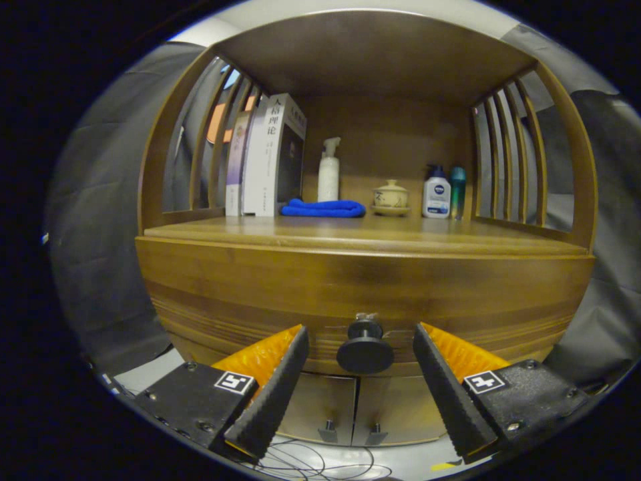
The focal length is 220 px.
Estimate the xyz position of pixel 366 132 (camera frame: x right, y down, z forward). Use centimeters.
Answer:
(9.6, -29.4, 44.1)

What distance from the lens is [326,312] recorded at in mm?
155

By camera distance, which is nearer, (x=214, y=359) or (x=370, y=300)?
(x=370, y=300)

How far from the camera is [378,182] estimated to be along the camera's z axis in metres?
0.46

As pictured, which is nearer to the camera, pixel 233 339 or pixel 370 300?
pixel 370 300

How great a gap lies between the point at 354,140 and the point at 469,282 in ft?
1.46

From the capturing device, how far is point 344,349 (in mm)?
116

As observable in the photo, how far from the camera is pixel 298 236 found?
6.56 inches

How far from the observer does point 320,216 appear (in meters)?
0.34

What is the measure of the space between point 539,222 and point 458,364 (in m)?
0.29

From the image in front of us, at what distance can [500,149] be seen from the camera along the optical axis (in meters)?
0.28

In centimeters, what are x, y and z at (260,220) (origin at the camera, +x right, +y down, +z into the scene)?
(-8.3, -3.1, 28.8)

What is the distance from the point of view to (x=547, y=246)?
11.8 cm

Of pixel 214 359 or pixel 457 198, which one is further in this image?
pixel 457 198

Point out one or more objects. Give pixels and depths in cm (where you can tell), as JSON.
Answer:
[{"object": "round dark knob", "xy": [365, 349], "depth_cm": 11.3}, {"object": "lotion bottle", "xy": [437, 194], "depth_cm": 40.5}, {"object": "small lidded cup", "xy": [391, 197], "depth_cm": 38.8}, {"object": "folded blue cloth", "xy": [323, 208], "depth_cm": 35.0}, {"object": "white spray bottle", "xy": [330, 172], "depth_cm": 43.5}, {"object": "countertop", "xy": [358, 234]}]

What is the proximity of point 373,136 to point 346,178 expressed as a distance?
135 millimetres

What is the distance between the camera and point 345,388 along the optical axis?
6.58 inches

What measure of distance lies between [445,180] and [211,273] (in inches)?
18.43
